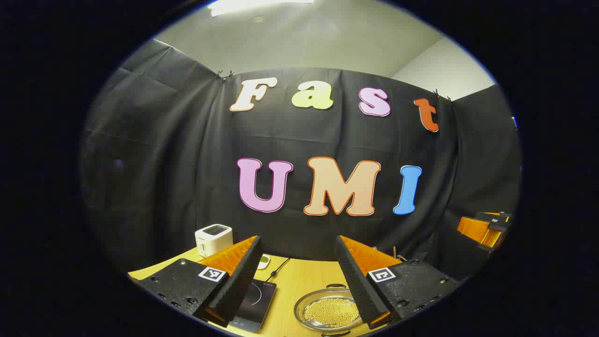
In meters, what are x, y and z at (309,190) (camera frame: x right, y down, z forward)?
(0.044, 0.100, 0.698)

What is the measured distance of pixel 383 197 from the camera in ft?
2.167

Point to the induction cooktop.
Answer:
(255, 304)

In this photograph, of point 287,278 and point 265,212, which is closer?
point 287,278

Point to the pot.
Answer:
(330, 310)

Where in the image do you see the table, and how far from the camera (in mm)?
[299, 281], 499 mm

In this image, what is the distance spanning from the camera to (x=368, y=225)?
26.42 inches

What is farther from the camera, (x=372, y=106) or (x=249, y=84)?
(x=249, y=84)

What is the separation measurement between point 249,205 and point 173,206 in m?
0.477

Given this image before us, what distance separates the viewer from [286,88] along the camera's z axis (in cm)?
74.7

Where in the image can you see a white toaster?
(213, 238)

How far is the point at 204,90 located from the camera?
2.422 feet

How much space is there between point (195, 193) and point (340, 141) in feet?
2.936

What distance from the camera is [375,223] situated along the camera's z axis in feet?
2.178

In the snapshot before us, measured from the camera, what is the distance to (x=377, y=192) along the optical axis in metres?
0.664

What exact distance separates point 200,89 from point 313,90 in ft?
2.534

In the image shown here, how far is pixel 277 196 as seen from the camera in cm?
71.4

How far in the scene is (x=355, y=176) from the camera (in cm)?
67.1

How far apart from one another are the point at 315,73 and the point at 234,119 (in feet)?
1.952

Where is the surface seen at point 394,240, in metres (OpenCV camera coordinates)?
(0.523, 0.430, 0.619)

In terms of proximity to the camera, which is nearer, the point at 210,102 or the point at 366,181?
the point at 366,181
